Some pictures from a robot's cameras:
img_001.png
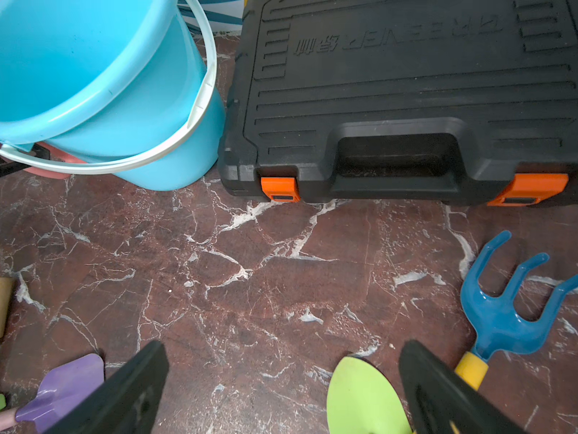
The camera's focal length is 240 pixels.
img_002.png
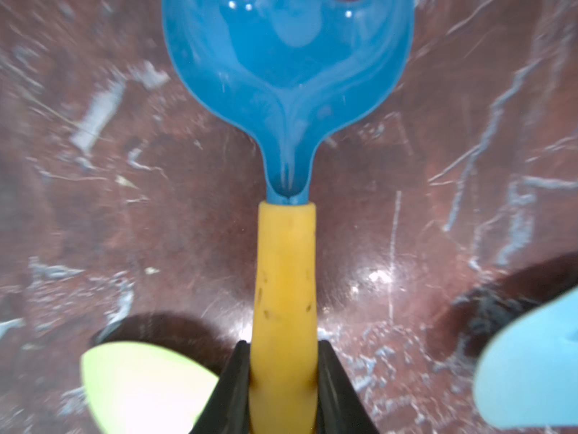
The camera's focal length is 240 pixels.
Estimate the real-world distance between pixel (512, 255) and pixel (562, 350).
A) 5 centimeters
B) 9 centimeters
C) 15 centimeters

A) 5 centimeters

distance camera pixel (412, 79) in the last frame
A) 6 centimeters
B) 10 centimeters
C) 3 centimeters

B) 10 centimeters

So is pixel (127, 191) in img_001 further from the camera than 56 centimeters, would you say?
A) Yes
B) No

B) No

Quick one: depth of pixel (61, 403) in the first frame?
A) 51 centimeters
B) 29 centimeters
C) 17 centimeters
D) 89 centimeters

B) 29 centimeters

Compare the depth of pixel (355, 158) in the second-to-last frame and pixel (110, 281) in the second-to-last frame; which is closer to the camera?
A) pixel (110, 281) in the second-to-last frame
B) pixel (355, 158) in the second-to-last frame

B) pixel (355, 158) in the second-to-last frame

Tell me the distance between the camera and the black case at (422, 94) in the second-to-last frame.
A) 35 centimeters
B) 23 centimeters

B) 23 centimeters

